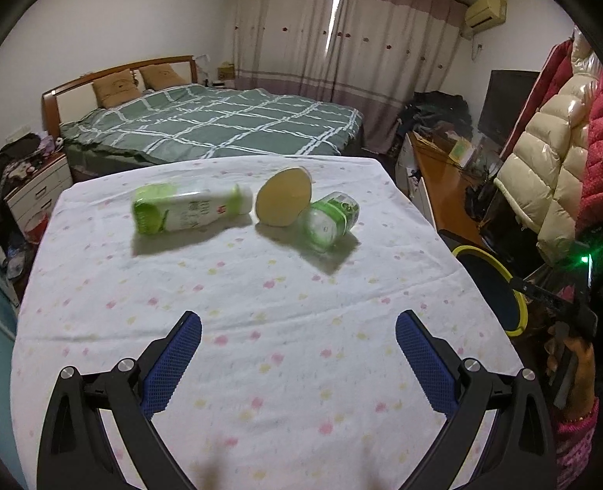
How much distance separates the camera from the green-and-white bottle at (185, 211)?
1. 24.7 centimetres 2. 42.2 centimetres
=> 1
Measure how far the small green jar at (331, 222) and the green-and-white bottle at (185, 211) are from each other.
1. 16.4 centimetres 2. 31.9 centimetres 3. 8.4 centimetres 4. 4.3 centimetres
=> 1
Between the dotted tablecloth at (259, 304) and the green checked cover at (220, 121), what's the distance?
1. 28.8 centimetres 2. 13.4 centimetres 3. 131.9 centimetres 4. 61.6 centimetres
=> 3
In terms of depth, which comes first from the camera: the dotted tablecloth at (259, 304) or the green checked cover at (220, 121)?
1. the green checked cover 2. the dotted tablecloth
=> 2
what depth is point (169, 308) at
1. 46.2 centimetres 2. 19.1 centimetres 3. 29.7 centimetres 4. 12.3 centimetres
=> 2
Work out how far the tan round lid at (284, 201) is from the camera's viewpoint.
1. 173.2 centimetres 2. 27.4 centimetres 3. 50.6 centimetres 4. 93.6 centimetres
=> 2
